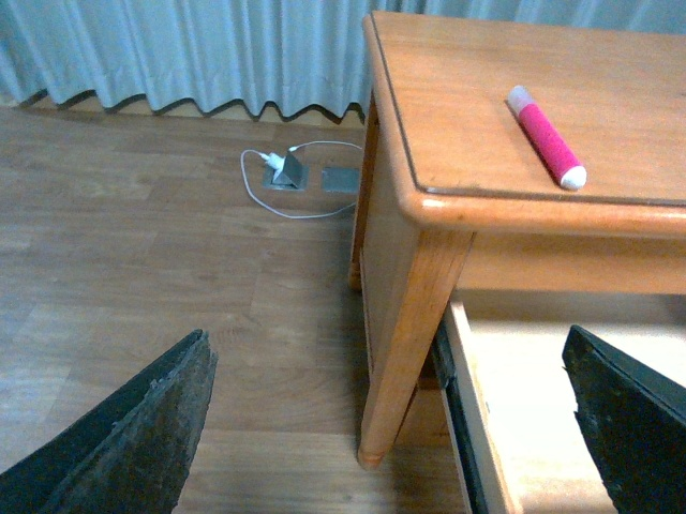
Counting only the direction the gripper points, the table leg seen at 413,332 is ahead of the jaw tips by 210 millimetres.
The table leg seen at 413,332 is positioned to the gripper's right.
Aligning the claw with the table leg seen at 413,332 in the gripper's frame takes 51 millimetres right and 169 millimetres down.
